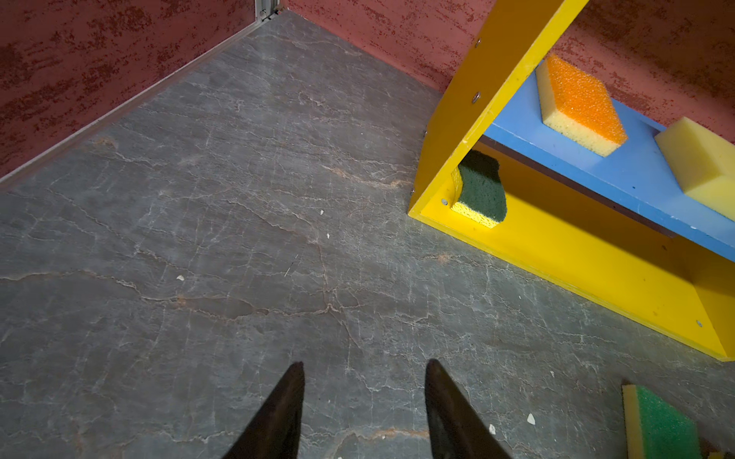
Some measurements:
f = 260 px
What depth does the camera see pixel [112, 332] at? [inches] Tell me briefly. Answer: The distance between the lens and pixel [112, 332] is 8 in.
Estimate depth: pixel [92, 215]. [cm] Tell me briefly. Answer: Measured from the camera, pixel [92, 215] is 23 cm away.
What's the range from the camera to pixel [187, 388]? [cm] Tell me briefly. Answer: Along the camera's viewing axis, pixel [187, 388] is 19 cm out.
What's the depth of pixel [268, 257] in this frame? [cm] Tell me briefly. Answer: From the viewpoint of this photo, pixel [268, 257] is 25 cm away.
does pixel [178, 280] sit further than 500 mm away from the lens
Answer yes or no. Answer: no
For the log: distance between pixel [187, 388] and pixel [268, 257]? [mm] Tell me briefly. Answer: Between pixel [187, 388] and pixel [268, 257], the distance is 112 mm.
